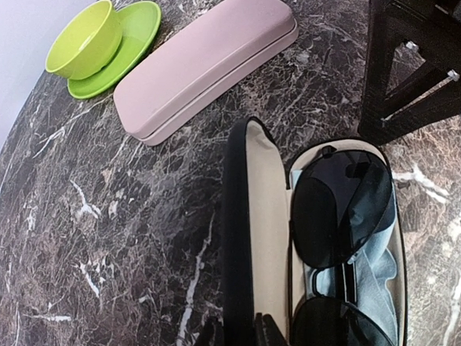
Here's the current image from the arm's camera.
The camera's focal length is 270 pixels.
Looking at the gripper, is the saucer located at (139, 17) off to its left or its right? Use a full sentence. With the gripper as reference, the saucer sits to the left.
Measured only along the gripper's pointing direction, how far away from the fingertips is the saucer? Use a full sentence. In the gripper's forward direction, the gap from the tips to the saucer measures 277 mm.
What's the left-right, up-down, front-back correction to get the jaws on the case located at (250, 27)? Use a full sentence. My fingers reach the case located at (250, 27) once I move 9 mm to the right, 121 mm up and 149 mm forward.
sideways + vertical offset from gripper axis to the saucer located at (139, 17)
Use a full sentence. The in-plane displacement from the gripper axis to the saucer located at (139, 17) amounts to 123 mm to the left and 163 mm up.
